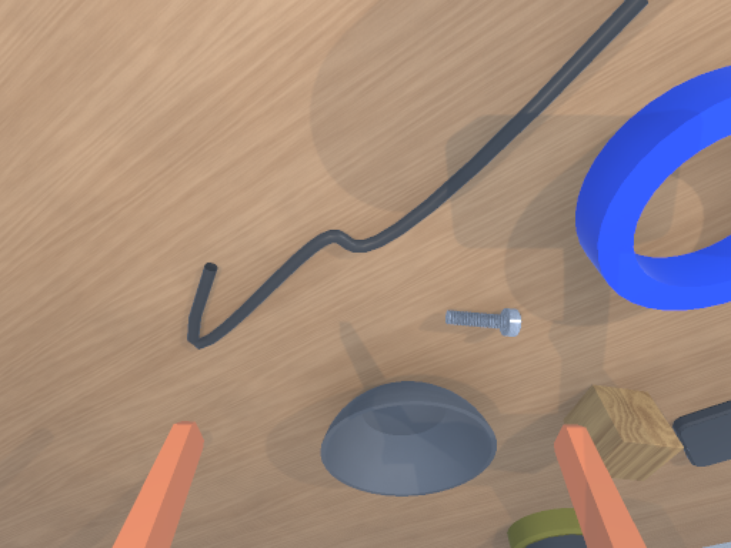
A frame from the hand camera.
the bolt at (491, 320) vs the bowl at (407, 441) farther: The bowl.
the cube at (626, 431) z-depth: 0.250 m.
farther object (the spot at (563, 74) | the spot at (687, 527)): The spot at (687, 527).
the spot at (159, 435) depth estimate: 0.309 m.
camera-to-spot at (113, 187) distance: 0.189 m.
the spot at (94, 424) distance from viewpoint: 0.299 m.
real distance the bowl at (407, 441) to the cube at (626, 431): 0.138 m.
